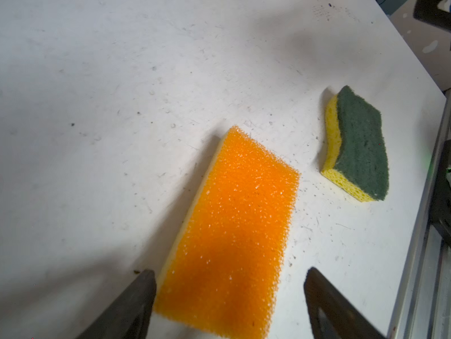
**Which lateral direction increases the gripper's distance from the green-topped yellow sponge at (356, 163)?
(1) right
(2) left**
2

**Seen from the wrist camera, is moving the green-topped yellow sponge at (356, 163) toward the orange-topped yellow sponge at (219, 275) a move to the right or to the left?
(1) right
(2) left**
2

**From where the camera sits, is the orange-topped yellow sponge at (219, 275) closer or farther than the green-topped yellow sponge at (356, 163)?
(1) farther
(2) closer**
2

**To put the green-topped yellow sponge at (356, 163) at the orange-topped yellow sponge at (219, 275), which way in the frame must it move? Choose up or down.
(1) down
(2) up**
1

